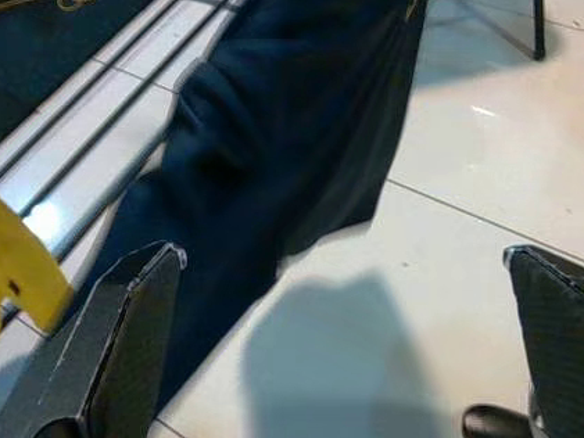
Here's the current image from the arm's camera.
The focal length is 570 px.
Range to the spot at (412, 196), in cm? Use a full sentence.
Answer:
In camera coordinates, the spot at (412, 196) has a depth of 100.1 centimetres.
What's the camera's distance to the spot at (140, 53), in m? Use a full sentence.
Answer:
Along the camera's viewing axis, the spot at (140, 53) is 1.252 metres out.
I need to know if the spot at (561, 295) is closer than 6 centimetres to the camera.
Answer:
No.
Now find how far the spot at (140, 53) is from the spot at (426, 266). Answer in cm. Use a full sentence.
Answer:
Going straight from the spot at (426, 266) to the spot at (140, 53) covers 79.2 centimetres.
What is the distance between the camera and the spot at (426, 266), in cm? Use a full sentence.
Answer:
From the viewpoint of this photo, the spot at (426, 266) is 92.5 centimetres away.
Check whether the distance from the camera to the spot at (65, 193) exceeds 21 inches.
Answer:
Yes.
